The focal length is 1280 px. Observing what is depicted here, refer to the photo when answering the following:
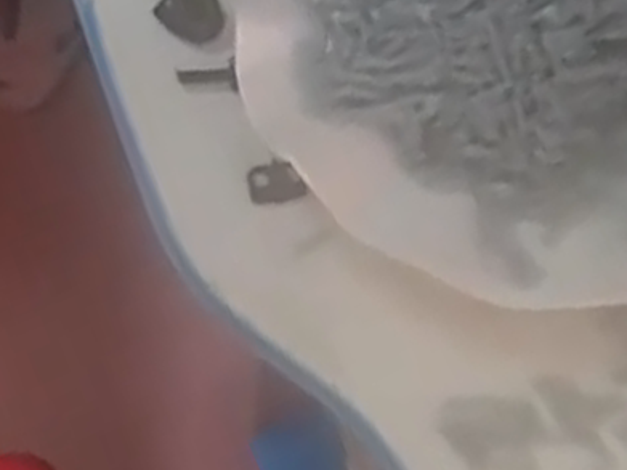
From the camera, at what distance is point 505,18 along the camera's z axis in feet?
1.256

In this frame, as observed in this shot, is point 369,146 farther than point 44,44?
No

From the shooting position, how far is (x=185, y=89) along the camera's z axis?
0.409 meters

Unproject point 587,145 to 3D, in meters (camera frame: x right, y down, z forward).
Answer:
(0.082, -0.027, 0.391)

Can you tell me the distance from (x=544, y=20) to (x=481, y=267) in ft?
0.251

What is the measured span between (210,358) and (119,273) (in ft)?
0.331

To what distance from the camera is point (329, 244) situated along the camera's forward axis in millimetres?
394

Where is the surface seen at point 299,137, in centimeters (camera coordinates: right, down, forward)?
(-0.4, -3.0, 38.7)

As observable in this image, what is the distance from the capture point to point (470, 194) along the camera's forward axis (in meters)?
0.387

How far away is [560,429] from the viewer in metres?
0.383

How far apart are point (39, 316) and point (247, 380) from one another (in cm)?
17.4

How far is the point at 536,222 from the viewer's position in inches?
15.06

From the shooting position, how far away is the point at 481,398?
38.5 cm

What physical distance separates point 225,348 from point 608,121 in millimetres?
669

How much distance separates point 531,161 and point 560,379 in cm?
6.5

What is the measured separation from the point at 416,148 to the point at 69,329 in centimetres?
68.4

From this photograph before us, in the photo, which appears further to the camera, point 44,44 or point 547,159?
point 44,44

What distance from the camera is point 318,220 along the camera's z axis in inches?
15.67

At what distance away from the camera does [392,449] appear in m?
0.380

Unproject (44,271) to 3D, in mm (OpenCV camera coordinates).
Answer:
(-218, 30, 1034)

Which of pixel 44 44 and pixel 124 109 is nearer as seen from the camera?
pixel 124 109
